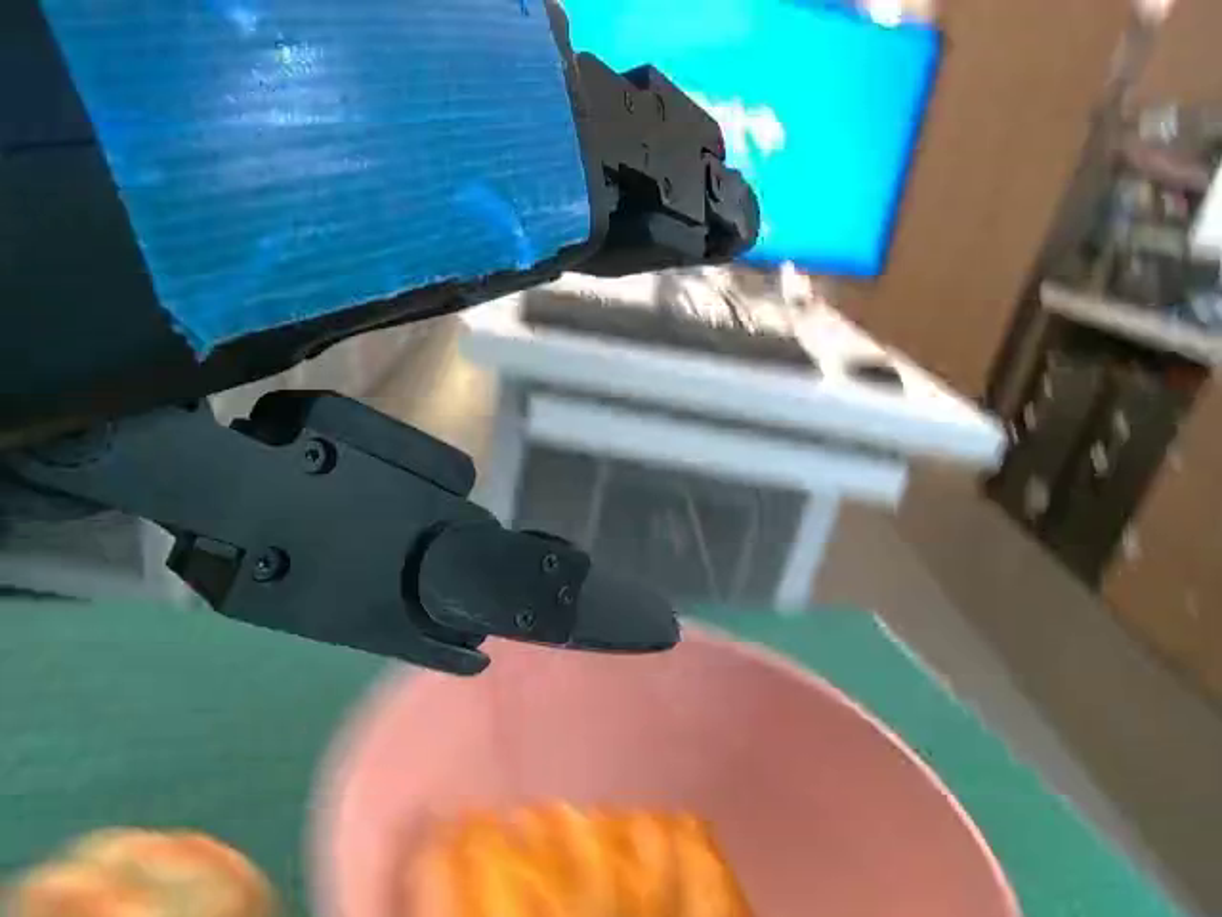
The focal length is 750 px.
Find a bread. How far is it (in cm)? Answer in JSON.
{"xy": [562, 860], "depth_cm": 22.0}
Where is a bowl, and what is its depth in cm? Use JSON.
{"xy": [802, 744], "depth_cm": 29.5}
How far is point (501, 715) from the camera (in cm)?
27.5
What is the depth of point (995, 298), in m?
3.14
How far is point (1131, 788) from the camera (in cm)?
150.0
